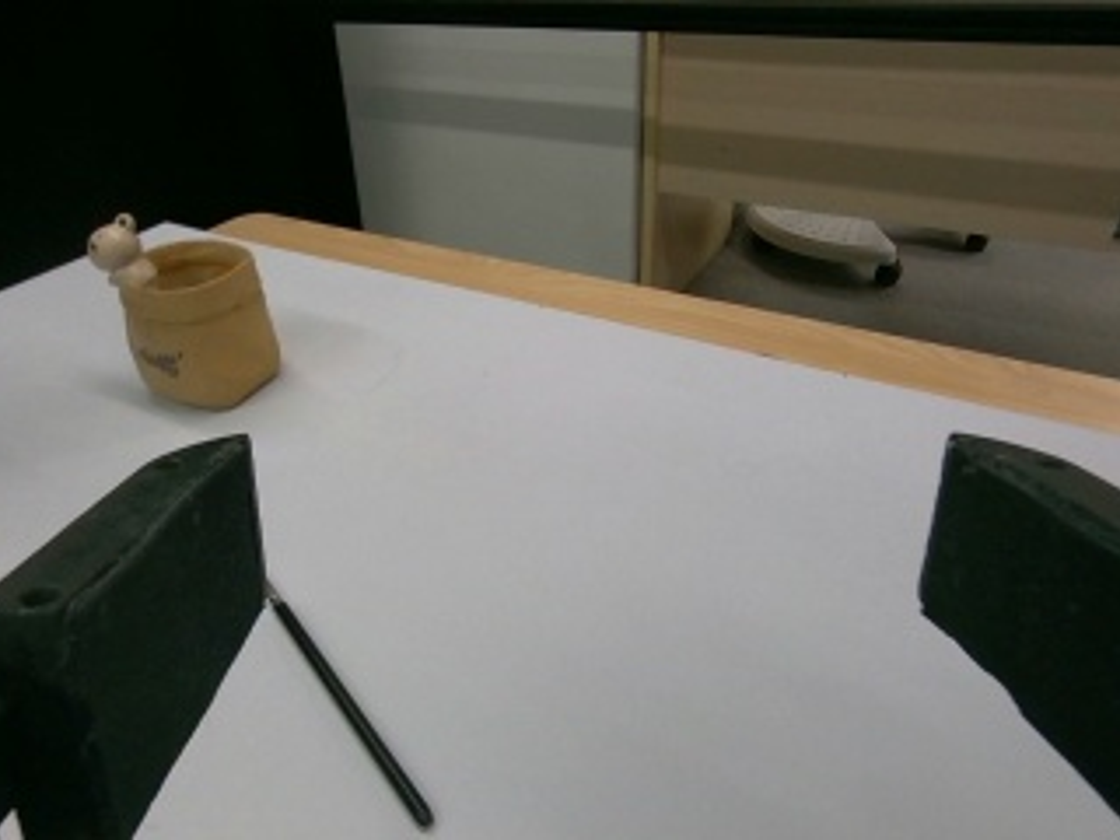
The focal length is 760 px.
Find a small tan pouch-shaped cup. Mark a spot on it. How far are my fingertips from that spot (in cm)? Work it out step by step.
Where the fingertips would meet: pixel (583, 463), depth ≈ 11.2 cm
Small tan pouch-shaped cup: pixel (201, 341), depth ≈ 41.2 cm
Ahead = object depth - fingertip depth = 41.2 - 11.2 = 30.0 cm
Right of the fingertips ≈ -18.4 cm
Down from the fingertips ≈ -4.9 cm
Total distance = sqrt(ahead^2 + right^2 + down^2) = sqrt(30.0^2 + (-18.4)^2 + (-4.9)^2) = 35.5 cm
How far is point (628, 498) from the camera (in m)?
0.36
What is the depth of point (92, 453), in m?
0.41
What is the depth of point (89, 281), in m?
0.60
